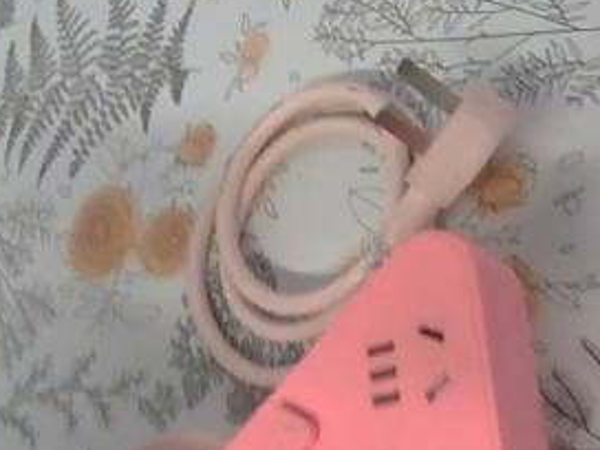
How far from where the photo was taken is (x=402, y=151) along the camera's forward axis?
1.044ft

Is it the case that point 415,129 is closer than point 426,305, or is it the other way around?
point 426,305

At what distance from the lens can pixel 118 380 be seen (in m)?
0.371

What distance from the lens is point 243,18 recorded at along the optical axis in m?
0.394

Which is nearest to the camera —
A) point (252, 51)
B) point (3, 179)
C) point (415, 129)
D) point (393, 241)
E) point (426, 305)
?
point (426, 305)

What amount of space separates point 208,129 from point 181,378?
0.100 metres

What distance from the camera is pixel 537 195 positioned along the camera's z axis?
286 mm

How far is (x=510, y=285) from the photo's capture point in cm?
23.3

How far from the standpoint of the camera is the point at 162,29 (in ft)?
1.391

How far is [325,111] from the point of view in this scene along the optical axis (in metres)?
0.348

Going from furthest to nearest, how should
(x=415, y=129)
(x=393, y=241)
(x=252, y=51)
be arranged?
(x=252, y=51)
(x=415, y=129)
(x=393, y=241)

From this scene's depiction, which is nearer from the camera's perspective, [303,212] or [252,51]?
[303,212]

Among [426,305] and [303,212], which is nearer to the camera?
[426,305]

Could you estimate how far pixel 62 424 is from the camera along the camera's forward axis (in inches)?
15.04

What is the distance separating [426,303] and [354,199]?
10.2 centimetres

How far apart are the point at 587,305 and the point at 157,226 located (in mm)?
185

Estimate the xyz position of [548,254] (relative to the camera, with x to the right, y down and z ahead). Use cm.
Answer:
(7.4, 0.9, 27.7)

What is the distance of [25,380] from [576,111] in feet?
0.827

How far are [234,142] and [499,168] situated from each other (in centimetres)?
11.7

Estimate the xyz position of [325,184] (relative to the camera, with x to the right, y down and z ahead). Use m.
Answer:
(0.010, -0.014, 0.339)

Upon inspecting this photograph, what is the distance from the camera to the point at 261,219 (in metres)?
0.352

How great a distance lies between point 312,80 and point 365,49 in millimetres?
24

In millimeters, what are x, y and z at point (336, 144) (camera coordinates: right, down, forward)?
(14, -28, 343)
